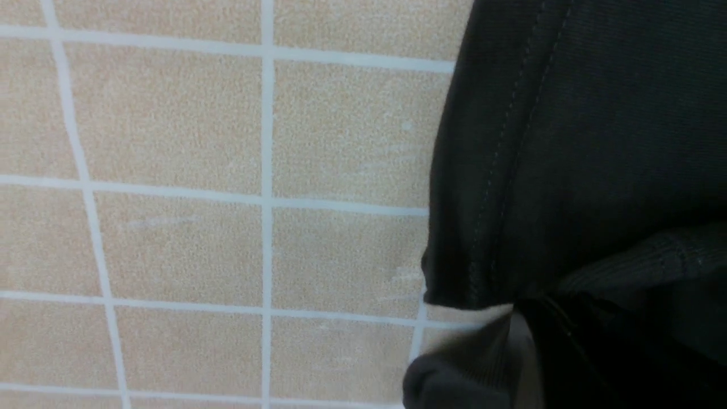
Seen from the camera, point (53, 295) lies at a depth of 154 millimeters.
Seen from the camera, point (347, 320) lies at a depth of 160 millimeters.
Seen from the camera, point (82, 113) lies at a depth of 127 millimeters.
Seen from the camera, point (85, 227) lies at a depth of 143 millimeters.
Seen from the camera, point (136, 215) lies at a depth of 141 millimeters.
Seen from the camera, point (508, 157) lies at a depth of 128 millimeters.
